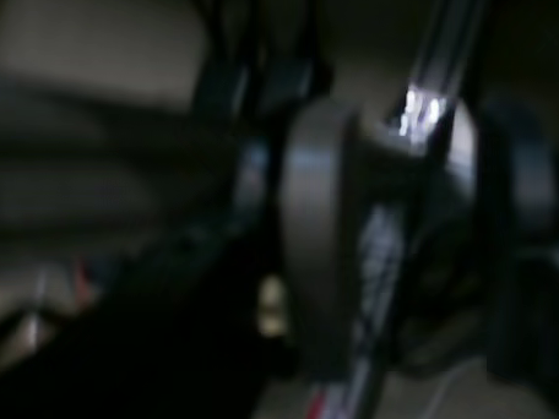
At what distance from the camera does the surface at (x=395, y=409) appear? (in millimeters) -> Looks like 778 millimeters.
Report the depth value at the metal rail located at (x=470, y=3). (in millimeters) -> Estimated at 642 millimeters.
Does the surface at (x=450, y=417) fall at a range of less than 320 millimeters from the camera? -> No.
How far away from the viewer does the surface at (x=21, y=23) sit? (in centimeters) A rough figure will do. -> 94 centimeters from the camera.
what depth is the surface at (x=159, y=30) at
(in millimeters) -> The camera is 849 millimeters from the surface at (x=159, y=30).
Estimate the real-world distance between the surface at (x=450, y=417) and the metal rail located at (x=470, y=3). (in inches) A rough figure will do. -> Best guess: 18 inches.
